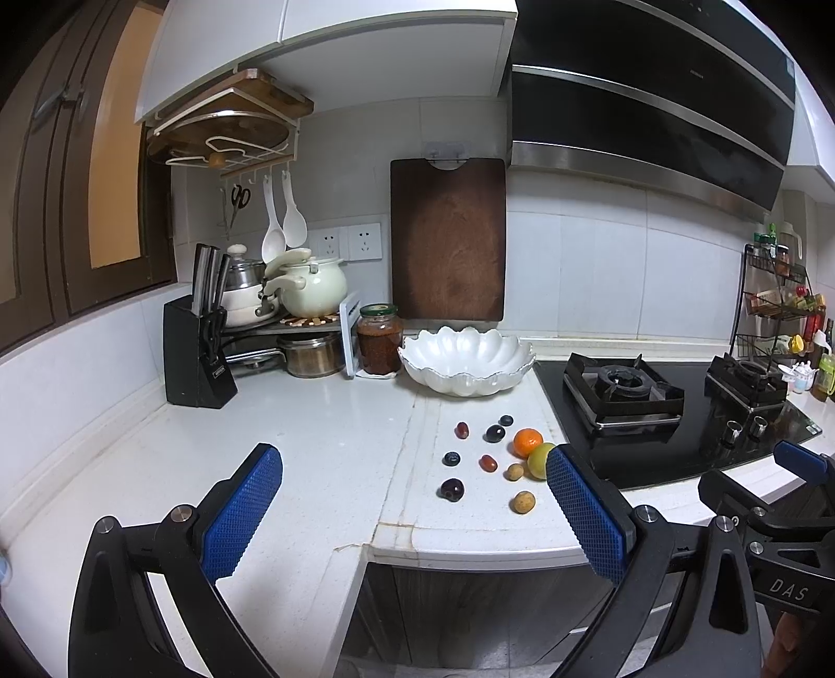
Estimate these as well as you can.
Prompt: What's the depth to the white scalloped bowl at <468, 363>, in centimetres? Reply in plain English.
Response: In camera coordinates, the white scalloped bowl at <468, 363> has a depth of 74.2 centimetres.

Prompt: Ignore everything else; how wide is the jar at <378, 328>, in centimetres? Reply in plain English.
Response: A grasp on the jar at <378, 328> requires a jaw opening of about 9.4 centimetres.

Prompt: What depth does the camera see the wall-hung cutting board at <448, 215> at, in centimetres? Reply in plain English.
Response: The wall-hung cutting board at <448, 215> appears at a camera distance of 68.3 centimetres.

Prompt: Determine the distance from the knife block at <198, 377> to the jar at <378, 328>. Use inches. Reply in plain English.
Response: The Euclidean distance from the knife block at <198, 377> to the jar at <378, 328> measures 15.5 inches.

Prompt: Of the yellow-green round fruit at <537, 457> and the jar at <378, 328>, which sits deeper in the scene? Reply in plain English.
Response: Of the two, the yellow-green round fruit at <537, 457> and the jar at <378, 328>, the farther is the jar.

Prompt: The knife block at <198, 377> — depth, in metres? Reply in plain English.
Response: The depth of the knife block at <198, 377> is 0.539 metres.

